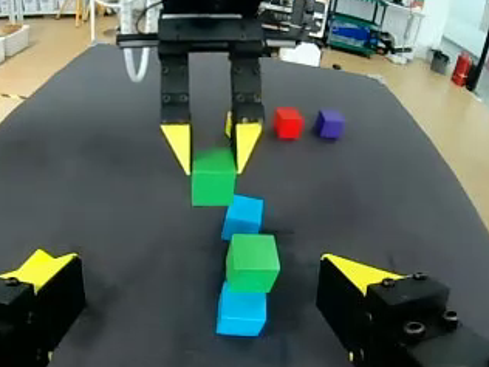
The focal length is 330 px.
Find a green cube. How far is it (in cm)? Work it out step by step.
Pixel: (253, 265)
Opposite edges: (226, 263), (279, 263)
Span in the image = 279 − 226 = 53 px
Actual span ≈ 3.4 cm
Distance = focal length × actual span / span in the image = 330 × 3.4 / 53 = 21.2 cm
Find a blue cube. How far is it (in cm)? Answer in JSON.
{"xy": [242, 315], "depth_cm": 19.3}
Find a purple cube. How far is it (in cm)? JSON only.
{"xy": [328, 121], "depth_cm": 43.6}
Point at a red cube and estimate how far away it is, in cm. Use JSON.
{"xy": [290, 124], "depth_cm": 42.7}
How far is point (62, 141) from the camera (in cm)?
38.2
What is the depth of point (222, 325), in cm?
20.0
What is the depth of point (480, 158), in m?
1.961
